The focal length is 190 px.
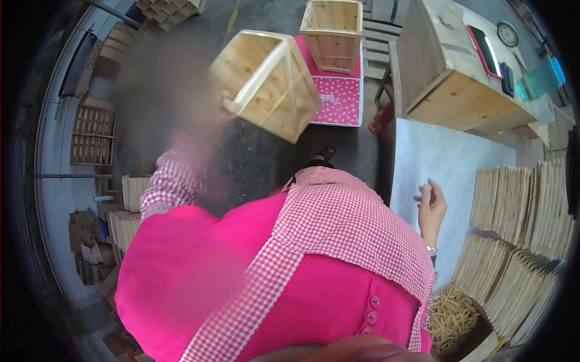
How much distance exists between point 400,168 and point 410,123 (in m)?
0.179

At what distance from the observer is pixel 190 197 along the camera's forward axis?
1.046ft

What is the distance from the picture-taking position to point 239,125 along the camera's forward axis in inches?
58.63

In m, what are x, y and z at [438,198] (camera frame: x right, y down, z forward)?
(0.315, 0.057, 0.324)

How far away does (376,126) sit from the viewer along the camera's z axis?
1.162 metres

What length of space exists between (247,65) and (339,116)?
21.80 inches

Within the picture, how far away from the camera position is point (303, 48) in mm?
852

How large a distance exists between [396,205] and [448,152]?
1.049 ft

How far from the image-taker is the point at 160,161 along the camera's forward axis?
0.300m

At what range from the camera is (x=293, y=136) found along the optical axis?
70.8cm

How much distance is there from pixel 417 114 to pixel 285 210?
61.7cm

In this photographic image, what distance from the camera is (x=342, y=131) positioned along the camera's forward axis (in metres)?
1.304

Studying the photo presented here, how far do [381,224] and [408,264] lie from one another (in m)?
0.057

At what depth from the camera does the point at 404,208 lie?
23.51 inches

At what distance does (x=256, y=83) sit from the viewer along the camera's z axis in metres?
0.395

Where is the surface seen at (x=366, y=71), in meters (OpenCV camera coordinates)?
(0.553, -0.809, 1.256)

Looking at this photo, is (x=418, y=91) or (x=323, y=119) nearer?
(x=418, y=91)

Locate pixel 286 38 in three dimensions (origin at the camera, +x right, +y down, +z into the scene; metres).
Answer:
(-0.027, -0.335, 0.372)

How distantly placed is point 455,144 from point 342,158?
822mm
